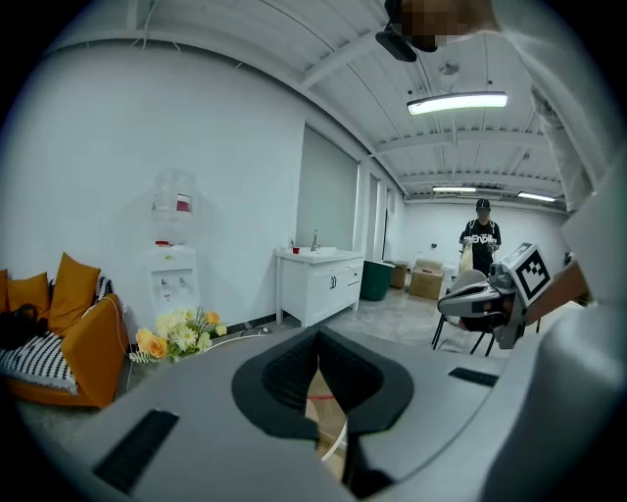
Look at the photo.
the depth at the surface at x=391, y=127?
1.847 m.
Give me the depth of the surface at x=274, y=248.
It's about 1.449 m away.
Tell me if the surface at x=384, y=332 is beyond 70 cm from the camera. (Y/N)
Y
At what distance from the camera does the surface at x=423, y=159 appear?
Maybe 2.461 m.
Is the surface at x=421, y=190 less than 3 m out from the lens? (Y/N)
N
